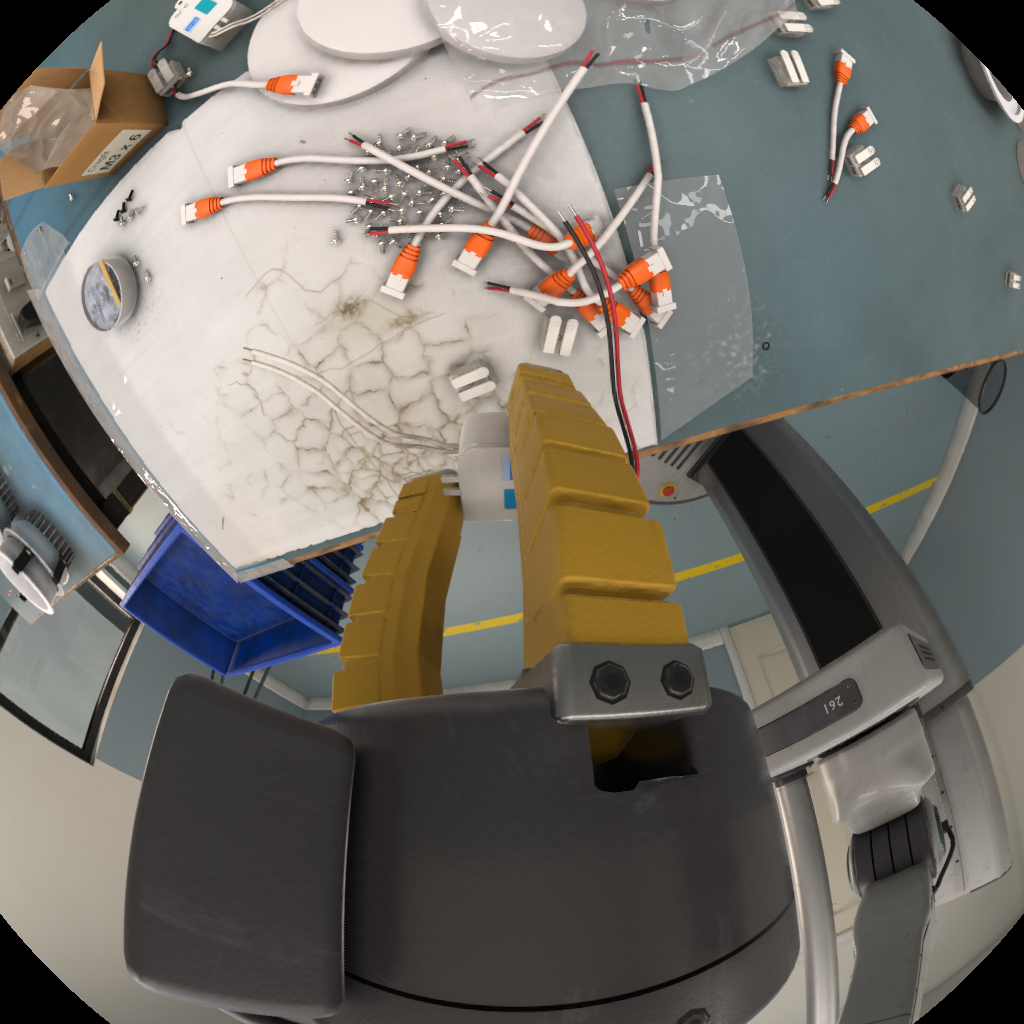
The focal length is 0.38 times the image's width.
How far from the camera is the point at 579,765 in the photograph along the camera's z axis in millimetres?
33

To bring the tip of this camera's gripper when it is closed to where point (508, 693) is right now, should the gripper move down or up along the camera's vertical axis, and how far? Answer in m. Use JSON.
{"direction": "down", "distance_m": 0.034}

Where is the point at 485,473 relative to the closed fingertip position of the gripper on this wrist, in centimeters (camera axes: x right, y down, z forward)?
(-0.9, 0.2, -1.6)

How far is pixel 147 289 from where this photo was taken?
14.9cm

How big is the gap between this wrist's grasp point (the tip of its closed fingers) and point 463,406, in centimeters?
11.3

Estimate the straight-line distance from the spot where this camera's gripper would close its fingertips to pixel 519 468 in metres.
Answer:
0.055

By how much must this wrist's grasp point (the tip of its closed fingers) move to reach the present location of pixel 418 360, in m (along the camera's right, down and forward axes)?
(-0.055, -0.075, 0.073)

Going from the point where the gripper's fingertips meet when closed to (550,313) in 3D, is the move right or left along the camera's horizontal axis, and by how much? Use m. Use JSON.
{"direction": "right", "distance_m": 0.021}

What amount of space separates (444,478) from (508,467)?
0.022m

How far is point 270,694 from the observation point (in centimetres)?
227.4

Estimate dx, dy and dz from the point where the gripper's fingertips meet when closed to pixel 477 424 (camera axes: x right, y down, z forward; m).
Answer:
(-0.012, -0.015, -0.011)

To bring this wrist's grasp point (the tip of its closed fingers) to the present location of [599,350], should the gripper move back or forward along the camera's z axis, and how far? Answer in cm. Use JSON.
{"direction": "forward", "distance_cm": 7.4}

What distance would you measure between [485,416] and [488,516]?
35mm

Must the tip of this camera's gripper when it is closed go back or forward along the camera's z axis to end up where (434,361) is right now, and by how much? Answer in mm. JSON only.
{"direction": "forward", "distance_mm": 75}

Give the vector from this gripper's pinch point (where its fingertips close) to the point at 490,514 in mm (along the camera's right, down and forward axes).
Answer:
(-8, 15, -4)

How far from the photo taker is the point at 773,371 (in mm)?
225

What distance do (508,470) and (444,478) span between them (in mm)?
21

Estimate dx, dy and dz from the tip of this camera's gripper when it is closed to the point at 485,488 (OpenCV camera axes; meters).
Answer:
(-0.009, 0.006, -0.012)

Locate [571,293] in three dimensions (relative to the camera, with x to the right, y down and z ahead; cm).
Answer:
(3.1, -11.5, 18.3)

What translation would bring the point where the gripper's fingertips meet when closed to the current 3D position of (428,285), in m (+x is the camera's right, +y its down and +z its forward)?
(-0.045, -0.108, 0.043)
